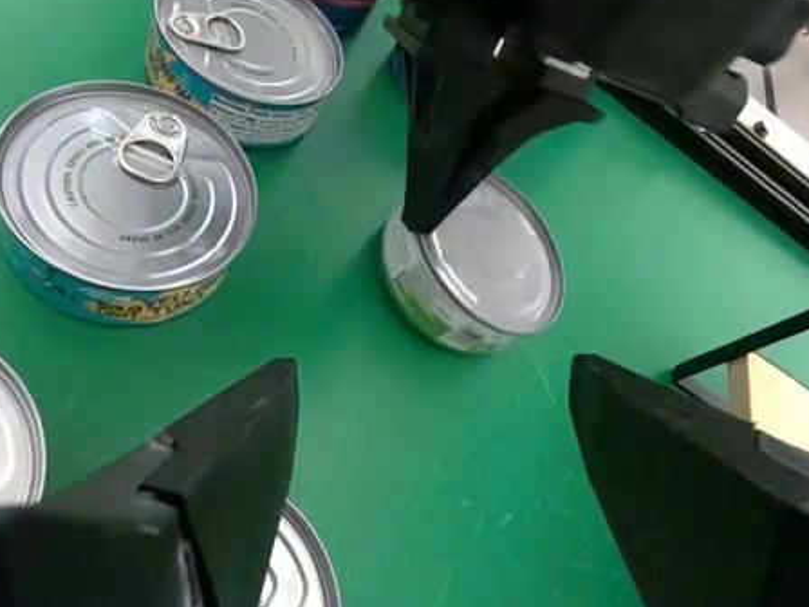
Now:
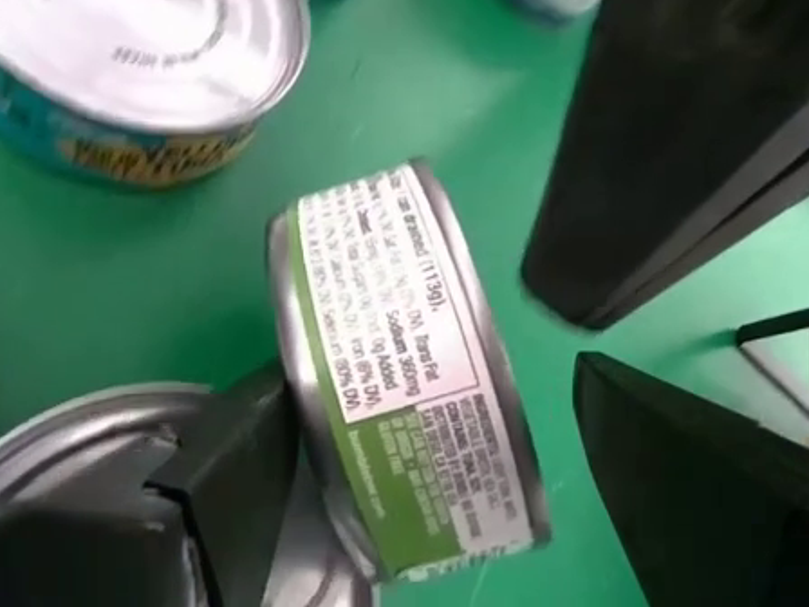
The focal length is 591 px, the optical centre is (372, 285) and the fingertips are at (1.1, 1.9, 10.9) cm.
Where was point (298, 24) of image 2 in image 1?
[250, 188]
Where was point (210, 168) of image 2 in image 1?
[195, 303]
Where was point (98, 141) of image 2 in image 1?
[112, 301]
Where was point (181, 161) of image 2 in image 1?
[172, 304]
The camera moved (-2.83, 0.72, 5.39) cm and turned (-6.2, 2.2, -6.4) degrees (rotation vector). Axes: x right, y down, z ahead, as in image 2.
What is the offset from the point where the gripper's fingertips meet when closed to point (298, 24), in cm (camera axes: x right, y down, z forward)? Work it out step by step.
In image 1: (250, 188)
Lens distortion: small
With the camera's turn undone = (250, 188) rotated by (6.2, -2.2, 6.4) degrees = (238, 105)
Disparity in y = 105 - 24 = 81 px
Pixels from centre = 105 - 285 = -180 px
Depth = (focal length * move down - pixels from centre * move ahead) / disparity = (591 * 0.72 - (-180) * 5.39) / 81 = (425.52 - (-970.2)) / 81 = 1395.72 / 81 = 17.2 cm
Right of the camera = (x - centre x) * depth / focal length = (298 - 372) * 17.2 / 591 = -2.2 cm
Down from the camera = (y - centre y) * depth / focal length = (24 - 285) * 17.2 / 591 = -7.6 cm
From the fingertips = (right, down, depth) - fingertips = (-2.2, -7.6, 17.2) - (1.1, 1.9, 10.9) = (-3.3, -9.5, 6.3) cm
Between the fingers? no
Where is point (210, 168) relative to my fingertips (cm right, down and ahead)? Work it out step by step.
In image 1: (195, 303)
Lens distortion: small
With the camera's turn undone = (195, 303) rotated by (6.2, -2.2, 6.4) degrees = (172, 217)
Disparity in y = 217 - 168 = 49 px
Pixels from centre = 217 - 285 = -68 px
Depth = (focal length * move down - pixels from centre * move ahead) / disparity = (591 * 0.72 - (-68) * 5.39) / 49 = (425.52 - (-366.52)) / 49 = 792.04 / 49 = 16.2 cm
Right of the camera = (x - centre x) * depth / focal length = (210 - 372) * 16.2 / 591 = -4.4 cm
Down from the camera = (y - centre y) * depth / focal length = (168 - 285) * 16.2 / 591 = -3.2 cm
From the fingertips = (right, down, depth) - fingertips = (-4.4, -3.2, 16.2) - (1.1, 1.9, 10.9) = (-5.5, -5.1, 5.3) cm
Between the fingers? no
